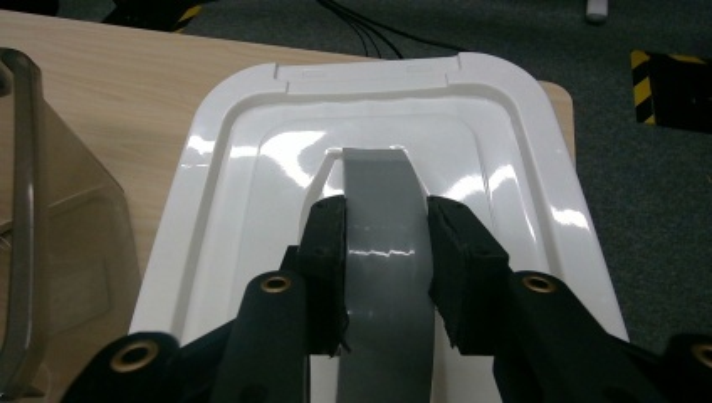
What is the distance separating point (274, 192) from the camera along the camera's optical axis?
0.704 feet

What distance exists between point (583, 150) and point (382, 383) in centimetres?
125.7

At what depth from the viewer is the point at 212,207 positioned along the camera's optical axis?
0.212 m

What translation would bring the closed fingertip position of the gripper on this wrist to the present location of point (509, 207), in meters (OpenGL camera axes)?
(0.075, 0.003, -0.085)

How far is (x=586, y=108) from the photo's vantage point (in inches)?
46.98

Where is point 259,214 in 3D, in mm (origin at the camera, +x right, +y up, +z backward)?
(-55, -7, -209)

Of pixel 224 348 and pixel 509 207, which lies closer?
pixel 224 348

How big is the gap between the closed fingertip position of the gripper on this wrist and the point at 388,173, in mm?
24

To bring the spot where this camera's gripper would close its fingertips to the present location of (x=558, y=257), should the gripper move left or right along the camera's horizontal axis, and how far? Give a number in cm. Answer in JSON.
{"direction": "right", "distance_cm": 8.8}

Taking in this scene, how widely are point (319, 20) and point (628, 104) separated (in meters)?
1.160

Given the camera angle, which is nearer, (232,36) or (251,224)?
(251,224)

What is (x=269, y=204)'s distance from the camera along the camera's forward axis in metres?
0.212

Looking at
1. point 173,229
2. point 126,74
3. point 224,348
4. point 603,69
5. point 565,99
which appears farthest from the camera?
point 603,69

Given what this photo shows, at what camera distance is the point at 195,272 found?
19.3 cm

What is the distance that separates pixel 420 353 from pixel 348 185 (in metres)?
0.057

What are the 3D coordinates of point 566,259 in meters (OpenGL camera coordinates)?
(0.100, -0.028, -0.171)

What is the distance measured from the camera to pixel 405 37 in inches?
55.19

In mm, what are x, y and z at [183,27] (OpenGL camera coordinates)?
(-711, 720, -1504)

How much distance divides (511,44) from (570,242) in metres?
1.412

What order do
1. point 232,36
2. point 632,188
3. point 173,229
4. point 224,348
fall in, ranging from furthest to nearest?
1. point 232,36
2. point 632,188
3. point 173,229
4. point 224,348

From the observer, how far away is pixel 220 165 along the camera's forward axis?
22.5 cm

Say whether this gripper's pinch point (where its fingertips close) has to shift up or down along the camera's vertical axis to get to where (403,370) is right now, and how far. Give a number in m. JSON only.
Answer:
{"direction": "down", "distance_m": 0.034}

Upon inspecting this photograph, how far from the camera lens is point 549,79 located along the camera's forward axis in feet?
4.132

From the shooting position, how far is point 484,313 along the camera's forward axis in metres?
0.078

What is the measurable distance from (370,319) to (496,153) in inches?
6.23

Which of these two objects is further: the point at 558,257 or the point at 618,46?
the point at 618,46

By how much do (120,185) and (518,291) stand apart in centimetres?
35.2
